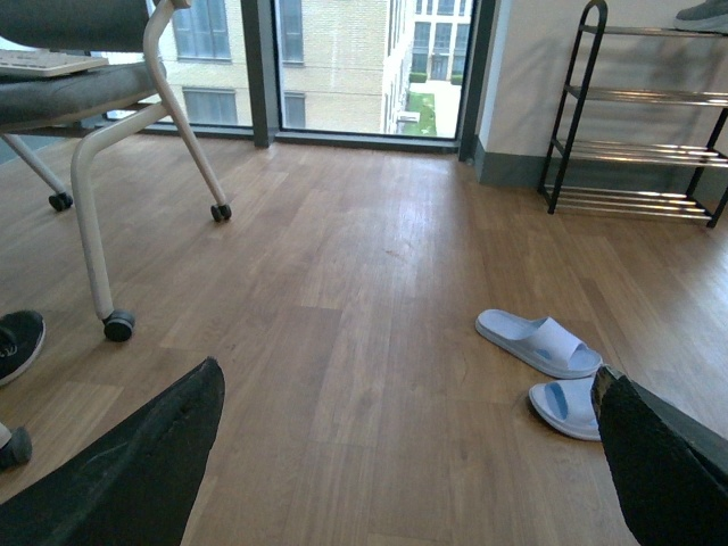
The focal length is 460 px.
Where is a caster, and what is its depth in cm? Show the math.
Location: (120, 323)
Edge pixels: (118, 309), (118, 341)
Span in the image = 341 - 309 = 32 px
True span ≈ 5.8 cm
Distance from the camera = focal length × true span / span in the image = 460 × 5.8 / 32 = 83.4 cm
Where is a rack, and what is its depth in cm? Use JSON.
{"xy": [648, 204], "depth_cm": 141.4}
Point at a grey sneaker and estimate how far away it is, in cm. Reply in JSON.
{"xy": [24, 327], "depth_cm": 82.2}
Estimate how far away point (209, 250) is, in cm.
112.3
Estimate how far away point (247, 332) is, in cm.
85.7
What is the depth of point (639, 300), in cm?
97.2
